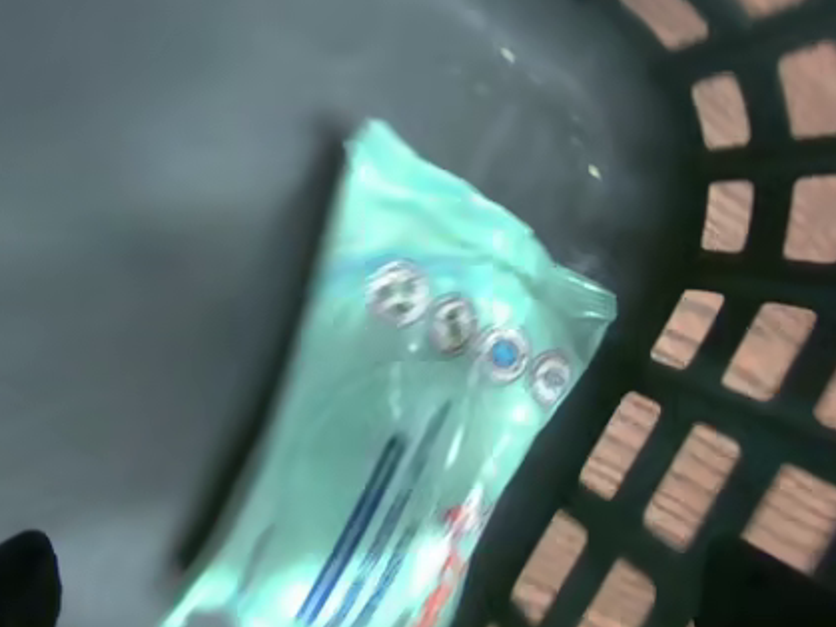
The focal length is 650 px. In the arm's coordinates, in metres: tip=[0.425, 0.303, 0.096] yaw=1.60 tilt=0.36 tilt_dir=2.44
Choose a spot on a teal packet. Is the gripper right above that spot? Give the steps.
Teal packet: at (451, 330)
Where the gripper would land: (304, 440)
Error right in the picture ≈ 0.034 m
Error up in the picture ≈ 0.025 m
Picture right, in the arm's axes = (cos(yaw), sin(yaw)) = (cos(1.60), sin(1.60)) = (-0.029, 1.000)
Picture up, in the arm's axes = (-sin(yaw), cos(yaw)) = (-1.000, -0.029)
Move = error right * picture right + error up * picture up = 0.034 * (-0.029, 1.000) + 0.025 * (-1.000, -0.029) = (-0.026, 0.033) m
Target = tip + move = (0.425, 0.303) + (-0.026, 0.033) = (0.399, 0.336) m
Length of the move = sqrt((-0.026)^2 + 0.033^2) = 0.042 m
Lined up (within 0.02 m)? 0.042 >= 0.02, so no
